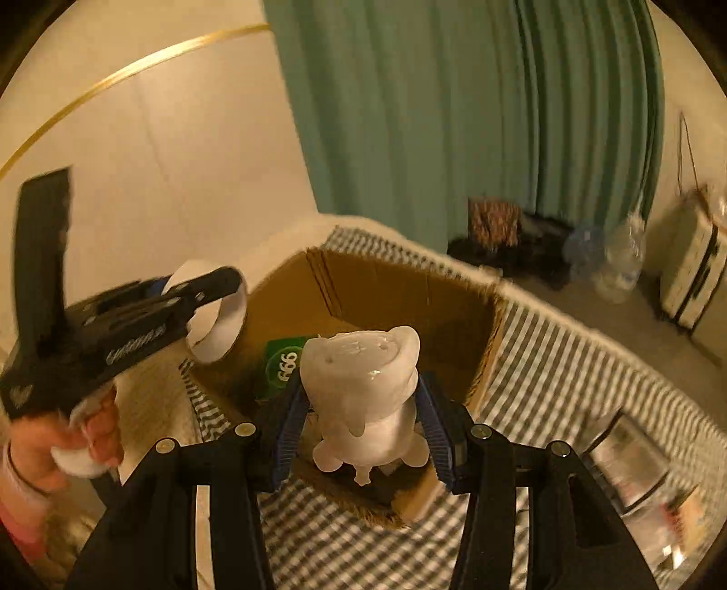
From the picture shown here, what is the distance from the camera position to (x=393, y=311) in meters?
0.326

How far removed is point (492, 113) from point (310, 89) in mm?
1014

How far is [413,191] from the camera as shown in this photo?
0.971 metres

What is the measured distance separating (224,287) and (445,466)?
0.158 metres

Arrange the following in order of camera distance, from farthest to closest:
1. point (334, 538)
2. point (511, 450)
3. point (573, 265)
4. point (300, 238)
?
1. point (573, 265)
2. point (300, 238)
3. point (334, 538)
4. point (511, 450)

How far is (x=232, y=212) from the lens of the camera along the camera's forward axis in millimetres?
568

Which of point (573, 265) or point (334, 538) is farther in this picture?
point (573, 265)

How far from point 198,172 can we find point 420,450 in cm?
62.2

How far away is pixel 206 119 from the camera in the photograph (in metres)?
0.413

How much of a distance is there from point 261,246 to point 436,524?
669 millimetres

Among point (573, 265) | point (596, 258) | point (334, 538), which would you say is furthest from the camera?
point (573, 265)

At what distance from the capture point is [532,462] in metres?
0.061

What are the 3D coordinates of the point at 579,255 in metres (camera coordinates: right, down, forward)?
(1.087, -0.247, 1.093)

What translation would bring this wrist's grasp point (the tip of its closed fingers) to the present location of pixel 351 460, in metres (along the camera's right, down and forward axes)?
(-0.006, 0.026, -0.030)

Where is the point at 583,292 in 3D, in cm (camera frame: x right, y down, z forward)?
(110.7, -5.9, 109.6)

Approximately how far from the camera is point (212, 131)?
43.8 centimetres

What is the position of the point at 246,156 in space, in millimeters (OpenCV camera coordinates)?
(-263, -330, 519)

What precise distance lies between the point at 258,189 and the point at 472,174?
41.69 inches

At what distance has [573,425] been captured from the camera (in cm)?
23.8

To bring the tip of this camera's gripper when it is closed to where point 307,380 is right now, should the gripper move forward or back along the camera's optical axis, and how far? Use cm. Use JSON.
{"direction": "back", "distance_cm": 3.1}

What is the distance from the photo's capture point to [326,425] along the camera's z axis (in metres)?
0.100

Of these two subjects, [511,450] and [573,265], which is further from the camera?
[573,265]

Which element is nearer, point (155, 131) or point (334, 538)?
point (334, 538)

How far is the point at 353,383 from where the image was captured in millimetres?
91

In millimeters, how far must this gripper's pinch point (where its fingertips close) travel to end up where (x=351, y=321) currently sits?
270

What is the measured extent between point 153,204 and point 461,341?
0.615 meters

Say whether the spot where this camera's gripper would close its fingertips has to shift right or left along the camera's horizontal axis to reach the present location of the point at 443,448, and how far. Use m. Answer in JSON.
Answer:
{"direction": "right", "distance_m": 0.022}
